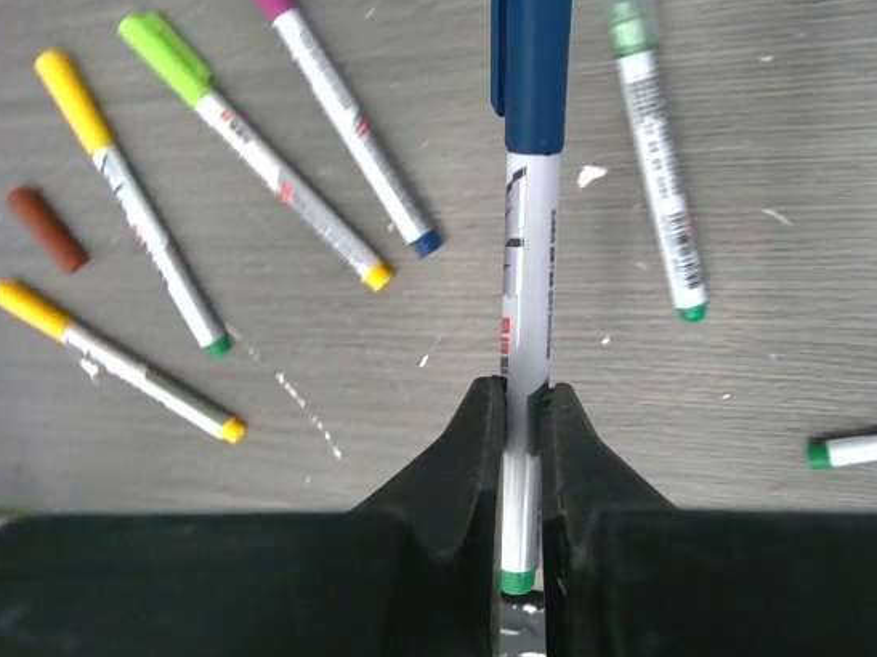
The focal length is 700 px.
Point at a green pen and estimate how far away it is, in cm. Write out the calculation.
Position in the image: (149, 34)
Edges: (130, 16), (388, 279)
Apparent span = √((388 - 130)² + (279 - 16)²) = 368 px
Actual span ≈ 14.0 cm
Depth = focal length × actual span / apparent span = 700 × 14.0 / 368 = 26.6 cm
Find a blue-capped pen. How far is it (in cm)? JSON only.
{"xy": [521, 39], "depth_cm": 11.5}
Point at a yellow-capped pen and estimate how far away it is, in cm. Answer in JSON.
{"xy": [16, 298], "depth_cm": 33.6}
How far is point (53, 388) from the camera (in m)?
0.367
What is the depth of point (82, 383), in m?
0.359
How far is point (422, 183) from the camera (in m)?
0.265
